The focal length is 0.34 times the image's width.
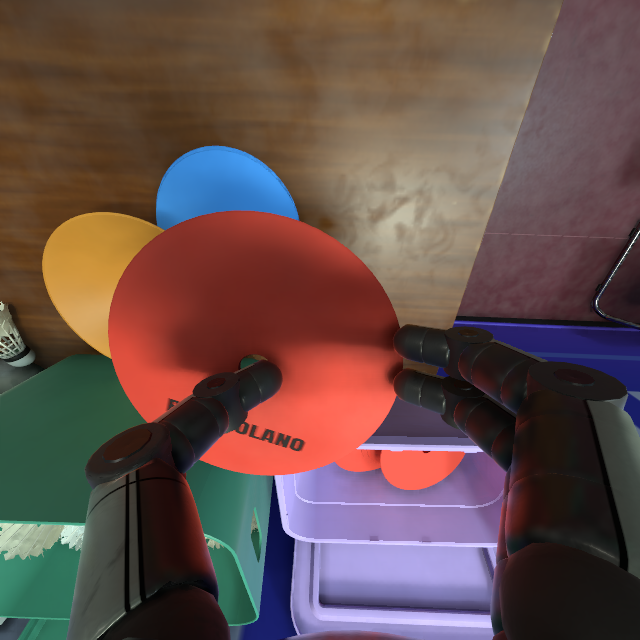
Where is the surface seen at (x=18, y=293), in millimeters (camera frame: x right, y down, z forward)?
(-369, -32, 301)

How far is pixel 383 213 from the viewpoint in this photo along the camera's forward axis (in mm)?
248

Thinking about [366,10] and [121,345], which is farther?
[366,10]

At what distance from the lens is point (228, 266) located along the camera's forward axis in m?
0.109

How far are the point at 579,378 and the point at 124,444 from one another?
0.124 meters

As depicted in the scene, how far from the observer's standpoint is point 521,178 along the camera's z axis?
84.6 centimetres

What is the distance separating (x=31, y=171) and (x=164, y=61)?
6.75 inches

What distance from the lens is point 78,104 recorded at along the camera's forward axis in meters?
0.212

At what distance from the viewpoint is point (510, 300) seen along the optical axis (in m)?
1.064

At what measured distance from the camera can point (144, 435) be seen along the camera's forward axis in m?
0.075

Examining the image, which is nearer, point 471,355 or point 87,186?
point 471,355

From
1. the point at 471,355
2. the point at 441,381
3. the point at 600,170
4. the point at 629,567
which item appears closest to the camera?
the point at 629,567

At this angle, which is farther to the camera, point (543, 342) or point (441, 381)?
point (543, 342)

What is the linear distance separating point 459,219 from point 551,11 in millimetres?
145

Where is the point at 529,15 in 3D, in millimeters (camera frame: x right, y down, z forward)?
(155, -225, 182)

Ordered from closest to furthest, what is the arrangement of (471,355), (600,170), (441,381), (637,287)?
(471,355), (441,381), (600,170), (637,287)

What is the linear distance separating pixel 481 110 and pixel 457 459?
43.7 cm

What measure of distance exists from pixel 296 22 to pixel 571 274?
1327 mm

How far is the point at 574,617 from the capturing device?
26 mm

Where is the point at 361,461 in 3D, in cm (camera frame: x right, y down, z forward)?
(6.4, 21.9, 38.0)

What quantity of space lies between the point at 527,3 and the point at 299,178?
203mm

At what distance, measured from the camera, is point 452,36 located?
0.188 m

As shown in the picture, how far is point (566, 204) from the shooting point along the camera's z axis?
0.881 m
